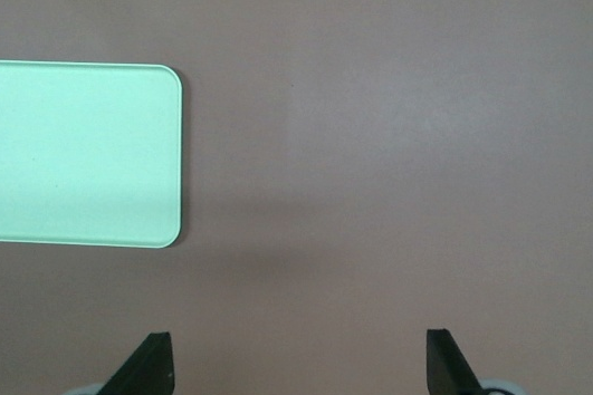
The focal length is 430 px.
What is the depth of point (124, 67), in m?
0.621
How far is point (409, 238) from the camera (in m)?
0.629
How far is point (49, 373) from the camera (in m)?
0.662
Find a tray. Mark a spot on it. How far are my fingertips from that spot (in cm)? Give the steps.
Where the fingertips would meet: at (300, 337), depth ≈ 16.4 cm
Tray: at (76, 153), depth ≈ 63.2 cm
Forward = object depth − fingertip depth = 63.2 − 16.4 = 46.8 cm
Right of the fingertips ≈ -36.1 cm
Down from the fingertips ≈ -9.9 cm
Distance = √(forward² + right² + down²) = √(46.8² + (-36.1)² + (-9.9)²) = 59.9 cm
